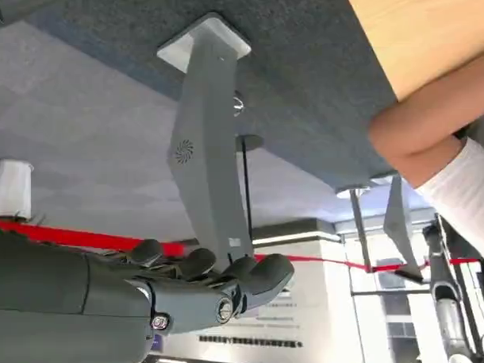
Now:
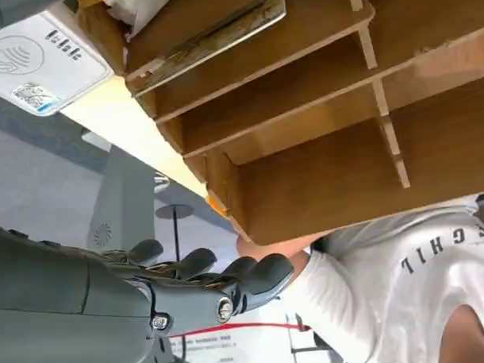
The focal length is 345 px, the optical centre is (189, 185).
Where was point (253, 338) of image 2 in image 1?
[314, 275]
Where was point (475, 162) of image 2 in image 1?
out of view
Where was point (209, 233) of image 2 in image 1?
[277, 168]
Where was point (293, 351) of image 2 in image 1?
[352, 293]
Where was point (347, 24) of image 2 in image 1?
out of view
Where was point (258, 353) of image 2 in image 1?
[317, 293]
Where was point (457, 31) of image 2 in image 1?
out of view
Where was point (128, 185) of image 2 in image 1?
[209, 100]
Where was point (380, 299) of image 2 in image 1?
out of view
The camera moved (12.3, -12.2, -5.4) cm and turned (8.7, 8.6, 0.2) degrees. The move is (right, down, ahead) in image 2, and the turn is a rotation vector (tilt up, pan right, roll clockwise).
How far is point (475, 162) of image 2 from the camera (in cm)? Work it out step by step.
Same point in image 1: out of view, so can't triangulate
Depth: about 17.3 cm
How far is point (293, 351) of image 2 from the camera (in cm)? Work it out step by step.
Same point in image 1: (352, 293)
Lens distortion: small
With the camera's turn undone = (352, 293) rotated by (-8.7, -8.6, -0.2) degrees = (300, 345)
Parallax in x = 300 - 293 = 7 px, too small to triangulate
Depth: about 558.9 cm
